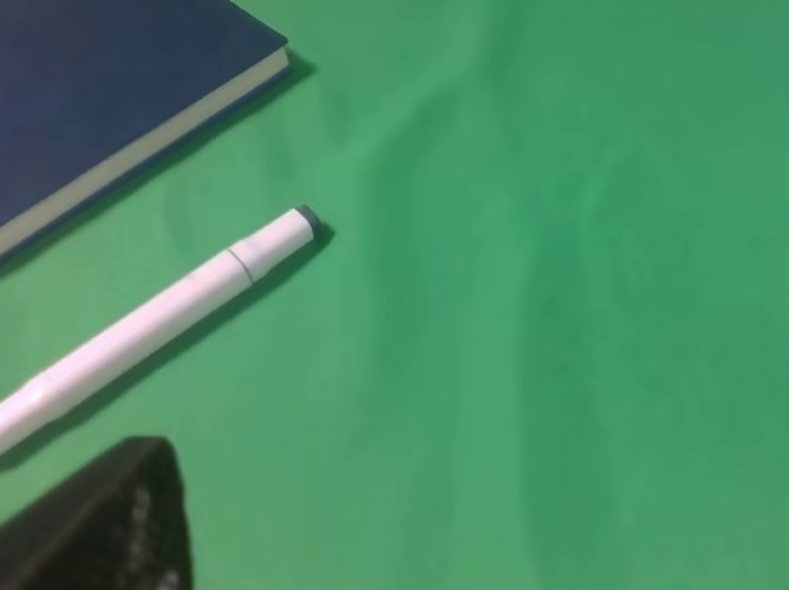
Would the navy notebook be in the half of this photo touching the neighbouring image if the neighbour went on the left?
yes
Scanning sideways across the image, starting from which edge, right or left, would the navy notebook turn up later?
right
